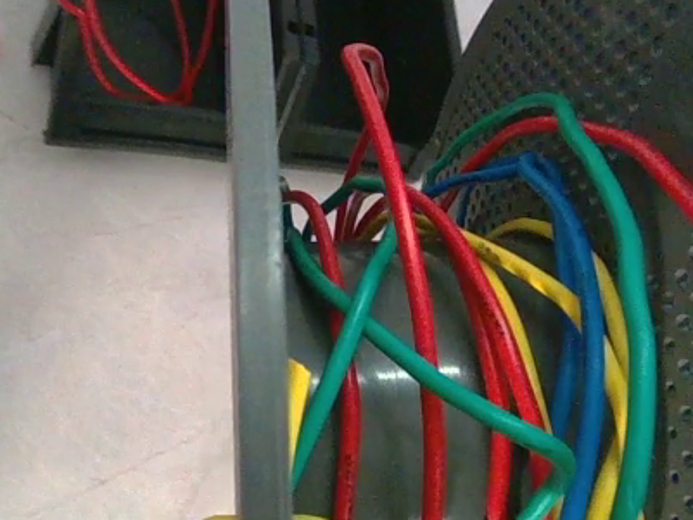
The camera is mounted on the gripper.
- How far does the camera sit from the spot at x=671, y=348 in inches? Digits only.
= 4.5
- Between the spot at x=502, y=118 and the spot at x=441, y=285, how far is it in inches? Digits only.
= 1.9
- Camera distance of the spot at x=667, y=137 in inches? Digits only.
= 4.6
- what depth is the spot at x=502, y=118 at
(Unit: inches) Digits only.
= 6.3
- What's the range from the camera to the spot at x=441, y=285 in inches? Digits only.
= 5.1
- Does the spot at x=26, y=398 appear closer to the camera than the spot at x=591, y=42 in this picture?
= no
